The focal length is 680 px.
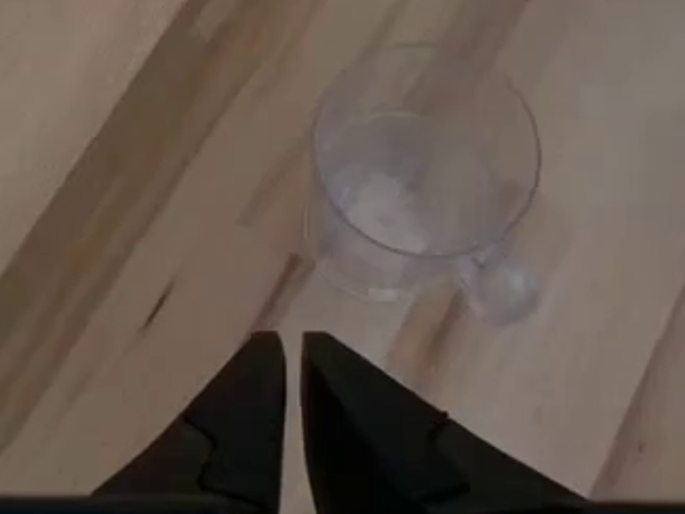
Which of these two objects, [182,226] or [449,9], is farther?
[449,9]

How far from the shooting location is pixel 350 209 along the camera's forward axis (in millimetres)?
298

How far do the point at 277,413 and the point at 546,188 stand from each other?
0.26 m

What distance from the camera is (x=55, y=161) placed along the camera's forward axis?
0.14 meters

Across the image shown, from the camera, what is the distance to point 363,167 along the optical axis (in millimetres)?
304

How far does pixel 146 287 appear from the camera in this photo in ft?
0.92

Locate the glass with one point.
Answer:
(424,184)

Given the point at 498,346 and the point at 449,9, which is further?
the point at 449,9

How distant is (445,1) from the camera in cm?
32.9

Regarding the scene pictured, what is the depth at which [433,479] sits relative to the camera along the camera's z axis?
64mm

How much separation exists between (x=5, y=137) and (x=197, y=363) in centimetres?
15.4

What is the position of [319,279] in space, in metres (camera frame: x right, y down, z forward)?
(-0.011, 0.009, 0.289)

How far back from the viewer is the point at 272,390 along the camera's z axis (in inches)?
3.30

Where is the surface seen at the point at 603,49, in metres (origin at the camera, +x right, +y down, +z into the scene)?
(0.118, -0.095, 0.331)

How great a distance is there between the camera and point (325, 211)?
11.55 inches

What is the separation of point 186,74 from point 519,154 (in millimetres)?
153

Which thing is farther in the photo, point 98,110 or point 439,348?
point 439,348

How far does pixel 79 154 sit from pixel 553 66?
249 millimetres
